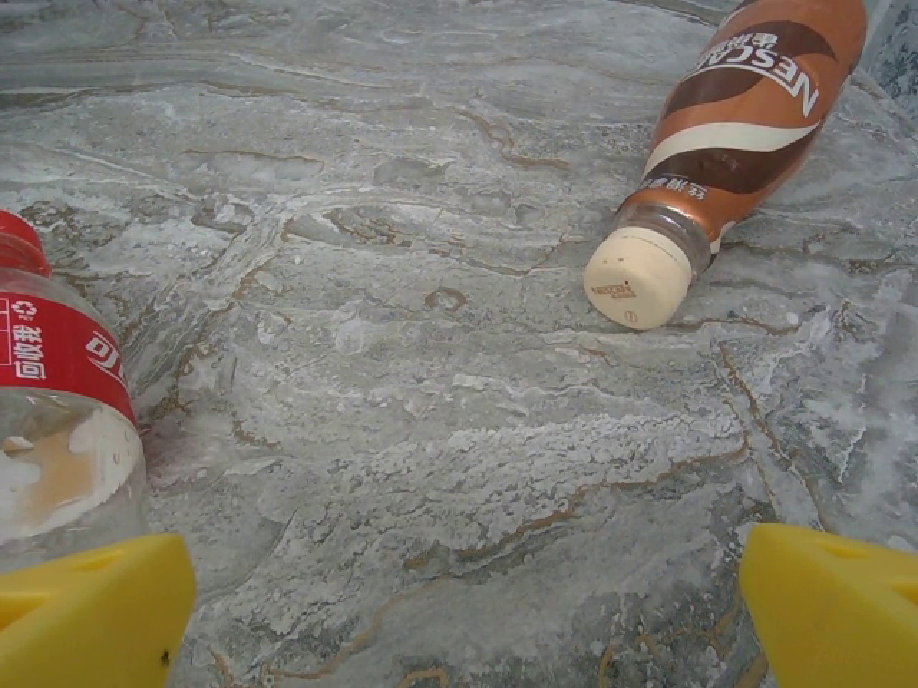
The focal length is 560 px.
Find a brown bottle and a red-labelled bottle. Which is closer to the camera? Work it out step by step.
Brown bottle: pixel (746, 101), depth ≈ 18.8 cm
Red-labelled bottle: pixel (50, 387), depth ≈ 12.3 cm
Comparison: 12.3 < 18.8
Closer: red-labelled bottle
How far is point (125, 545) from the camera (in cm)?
8.4
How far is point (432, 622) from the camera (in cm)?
14.0
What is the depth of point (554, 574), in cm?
14.7
